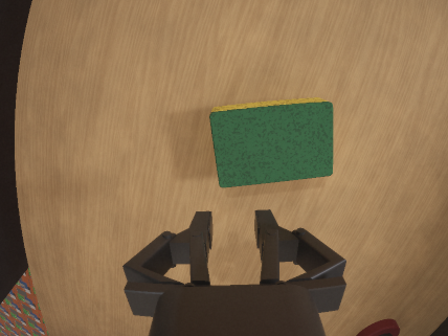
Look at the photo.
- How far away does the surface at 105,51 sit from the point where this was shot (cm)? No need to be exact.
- That's 23 cm.
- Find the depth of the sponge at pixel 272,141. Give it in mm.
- Roughly 218 mm.
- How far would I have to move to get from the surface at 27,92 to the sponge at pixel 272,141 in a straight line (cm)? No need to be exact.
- About 27 cm.
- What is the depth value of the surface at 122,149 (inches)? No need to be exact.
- 10 in from the camera.
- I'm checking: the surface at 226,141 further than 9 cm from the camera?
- yes
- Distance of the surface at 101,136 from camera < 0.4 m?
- yes
